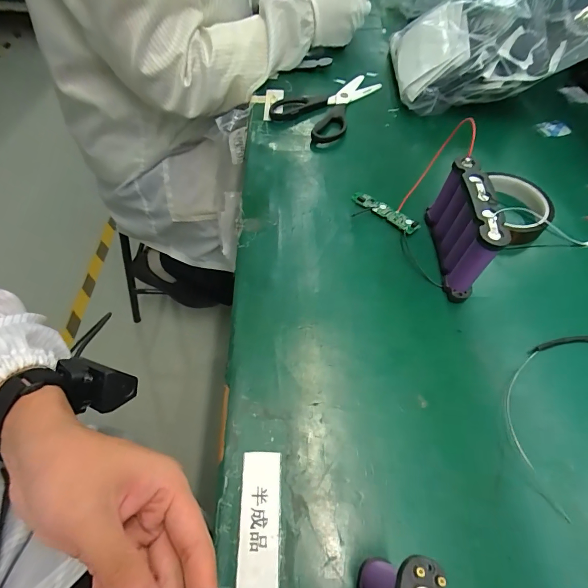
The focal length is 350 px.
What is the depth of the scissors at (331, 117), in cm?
50.8
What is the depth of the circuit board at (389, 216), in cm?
39.1
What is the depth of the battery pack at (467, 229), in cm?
33.6
